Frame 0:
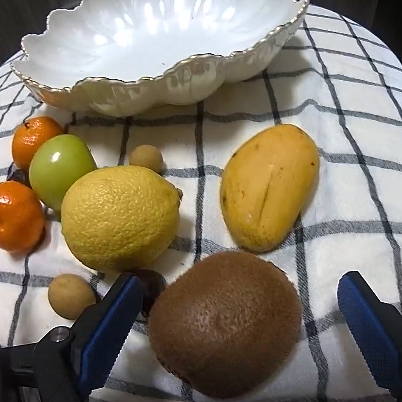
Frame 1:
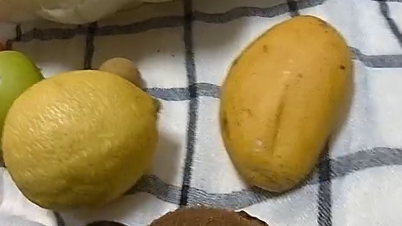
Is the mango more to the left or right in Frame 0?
Right.
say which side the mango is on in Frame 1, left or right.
Right.
